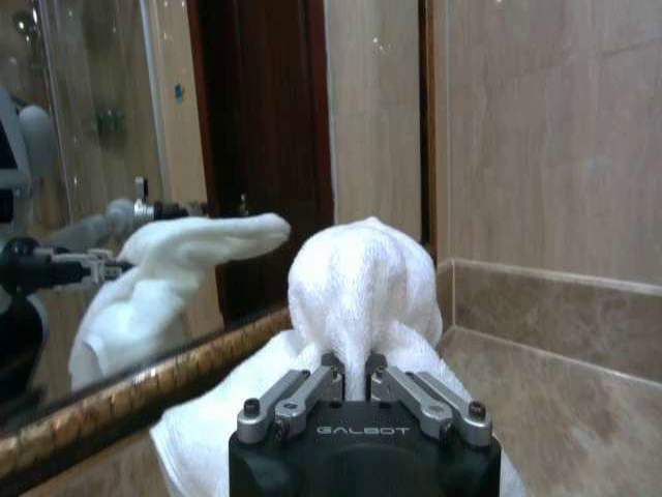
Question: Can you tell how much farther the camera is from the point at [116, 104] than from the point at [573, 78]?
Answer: The point at [116, 104] sits 1.49 metres further back.

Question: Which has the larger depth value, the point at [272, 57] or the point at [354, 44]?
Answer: I think the point at [272, 57].

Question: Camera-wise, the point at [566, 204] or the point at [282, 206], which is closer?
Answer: Closer: the point at [566, 204]

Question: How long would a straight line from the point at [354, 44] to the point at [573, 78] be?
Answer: I get 0.51 metres.

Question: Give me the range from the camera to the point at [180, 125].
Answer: Somewhere near 1.57 metres.

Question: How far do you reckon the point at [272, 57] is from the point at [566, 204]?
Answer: About 1.02 metres, straight-line.

